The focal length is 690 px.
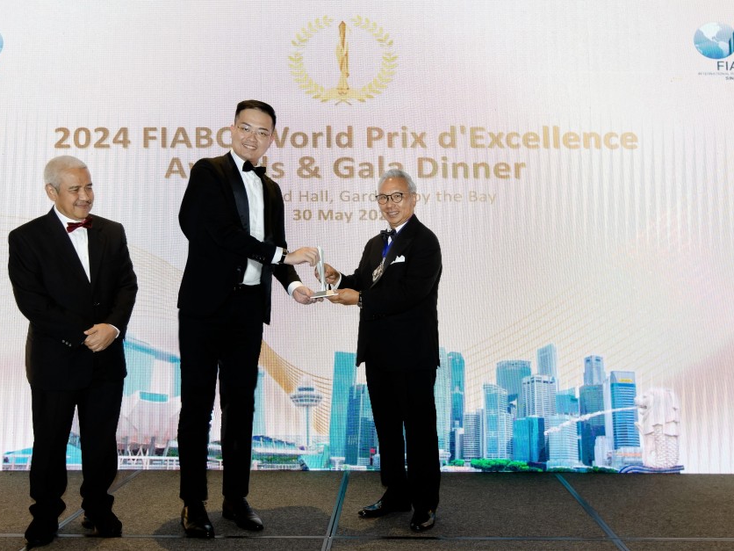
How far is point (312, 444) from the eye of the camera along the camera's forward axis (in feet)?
13.5

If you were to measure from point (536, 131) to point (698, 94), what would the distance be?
0.99 meters

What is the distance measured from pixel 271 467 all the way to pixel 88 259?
1.80 meters

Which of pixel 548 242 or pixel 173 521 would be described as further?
pixel 548 242

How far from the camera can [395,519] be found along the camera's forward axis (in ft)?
10.2

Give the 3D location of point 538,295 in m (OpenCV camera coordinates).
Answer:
(1.02, 0.12, 4.18)

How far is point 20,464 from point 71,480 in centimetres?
48

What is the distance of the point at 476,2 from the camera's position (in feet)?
13.9

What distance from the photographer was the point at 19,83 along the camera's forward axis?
4.20 m

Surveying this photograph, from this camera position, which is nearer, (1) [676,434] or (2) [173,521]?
(2) [173,521]

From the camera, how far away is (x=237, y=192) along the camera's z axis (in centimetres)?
296

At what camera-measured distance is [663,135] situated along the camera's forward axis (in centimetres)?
422

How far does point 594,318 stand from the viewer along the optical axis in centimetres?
417

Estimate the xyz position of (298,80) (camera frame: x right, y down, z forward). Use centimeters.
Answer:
(-42, -119, 422)

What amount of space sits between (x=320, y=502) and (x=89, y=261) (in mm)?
1587

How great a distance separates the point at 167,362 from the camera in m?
4.15

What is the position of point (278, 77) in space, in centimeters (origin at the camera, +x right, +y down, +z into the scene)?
(-54, -120, 422)

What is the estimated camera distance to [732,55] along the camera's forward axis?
4.22 metres

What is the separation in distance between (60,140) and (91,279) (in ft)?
5.62

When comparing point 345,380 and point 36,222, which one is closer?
point 36,222

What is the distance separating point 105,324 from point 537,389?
250 cm
